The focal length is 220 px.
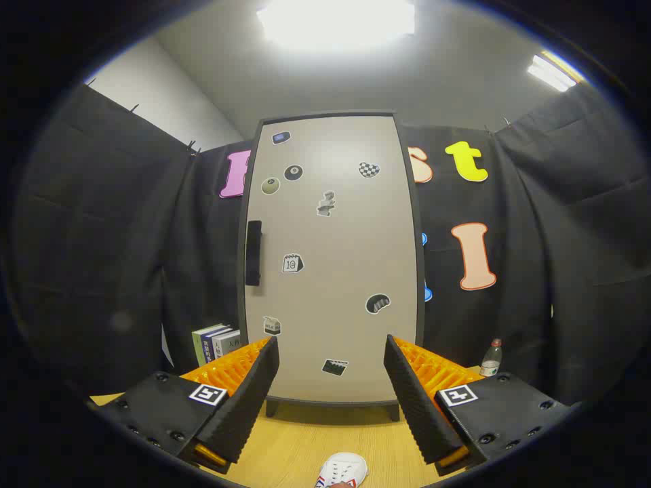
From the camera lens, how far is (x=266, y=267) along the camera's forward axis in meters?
0.450

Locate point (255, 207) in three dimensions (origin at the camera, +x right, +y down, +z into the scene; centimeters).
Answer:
(-15.6, -9.5, 47.5)

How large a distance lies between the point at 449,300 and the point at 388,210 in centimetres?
57.6

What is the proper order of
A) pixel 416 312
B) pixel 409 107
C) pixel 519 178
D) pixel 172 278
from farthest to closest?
pixel 409 107 > pixel 172 278 > pixel 519 178 > pixel 416 312

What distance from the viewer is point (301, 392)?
41.0 cm

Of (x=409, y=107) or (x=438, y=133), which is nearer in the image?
(x=438, y=133)

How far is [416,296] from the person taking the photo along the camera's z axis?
15.41 inches

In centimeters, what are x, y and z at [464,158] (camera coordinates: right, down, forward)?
(65.8, -48.3, 84.8)

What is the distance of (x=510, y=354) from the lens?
0.546m

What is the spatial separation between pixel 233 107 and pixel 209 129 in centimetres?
42.6

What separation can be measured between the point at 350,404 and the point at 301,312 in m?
0.297

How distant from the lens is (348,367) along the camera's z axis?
39.9cm

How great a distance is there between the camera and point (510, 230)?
2.308 ft

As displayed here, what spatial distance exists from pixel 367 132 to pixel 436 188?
21.33 inches

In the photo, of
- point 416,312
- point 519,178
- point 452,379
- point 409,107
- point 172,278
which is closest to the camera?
point 452,379

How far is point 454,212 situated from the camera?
0.815 m

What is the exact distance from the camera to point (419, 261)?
0.400 meters

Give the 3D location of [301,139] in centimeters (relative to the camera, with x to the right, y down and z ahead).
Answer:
(-6.2, -29.6, 49.0)

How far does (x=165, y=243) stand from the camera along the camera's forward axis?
40.15 inches

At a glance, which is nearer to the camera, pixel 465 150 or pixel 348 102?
pixel 465 150

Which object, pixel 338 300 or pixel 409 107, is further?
pixel 409 107

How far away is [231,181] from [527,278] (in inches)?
59.95

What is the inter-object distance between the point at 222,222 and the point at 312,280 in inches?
32.39
